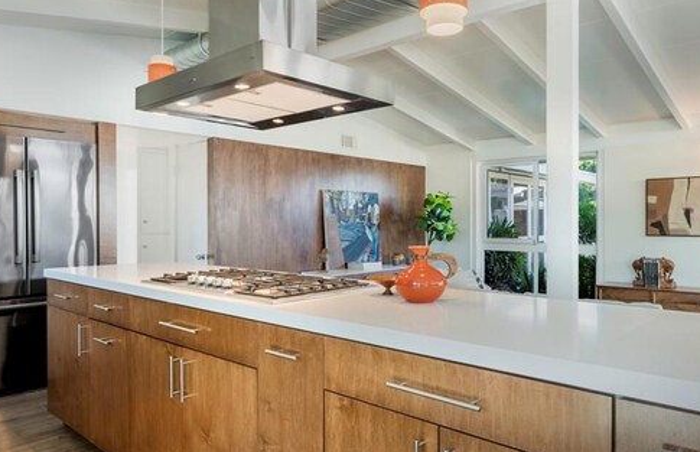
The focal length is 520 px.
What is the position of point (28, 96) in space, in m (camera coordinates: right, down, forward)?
(-2.43, -0.98, 4.01)

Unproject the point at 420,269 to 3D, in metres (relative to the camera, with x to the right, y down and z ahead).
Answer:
(0.26, 0.16, 1.90)

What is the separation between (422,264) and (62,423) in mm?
2654

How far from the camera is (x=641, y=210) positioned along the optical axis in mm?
5695

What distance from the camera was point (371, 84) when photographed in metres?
2.35

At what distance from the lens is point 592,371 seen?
1.07m

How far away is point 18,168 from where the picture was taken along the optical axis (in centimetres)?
385

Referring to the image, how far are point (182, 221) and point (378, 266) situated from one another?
8.00ft

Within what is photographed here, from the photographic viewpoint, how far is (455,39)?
443 cm

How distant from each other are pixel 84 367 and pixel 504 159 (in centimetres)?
566

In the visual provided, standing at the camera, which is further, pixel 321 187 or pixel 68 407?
pixel 321 187

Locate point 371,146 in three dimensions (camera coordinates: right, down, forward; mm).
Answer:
(296, -1066, 6919)

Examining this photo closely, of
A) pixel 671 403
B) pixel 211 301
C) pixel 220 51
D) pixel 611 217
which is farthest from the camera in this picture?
pixel 611 217

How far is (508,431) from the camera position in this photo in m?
1.20

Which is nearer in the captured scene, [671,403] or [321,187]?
[671,403]

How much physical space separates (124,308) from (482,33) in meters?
3.47

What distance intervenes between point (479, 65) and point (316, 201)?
95.0 inches

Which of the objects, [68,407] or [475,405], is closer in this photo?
[475,405]

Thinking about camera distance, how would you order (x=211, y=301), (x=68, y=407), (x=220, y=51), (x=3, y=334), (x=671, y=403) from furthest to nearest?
(x=3, y=334) → (x=68, y=407) → (x=220, y=51) → (x=211, y=301) → (x=671, y=403)

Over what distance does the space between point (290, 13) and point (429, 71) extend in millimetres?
2869

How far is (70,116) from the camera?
4.21 m

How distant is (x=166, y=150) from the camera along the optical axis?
5516 millimetres

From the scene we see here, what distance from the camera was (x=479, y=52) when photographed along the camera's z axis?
15.3 feet
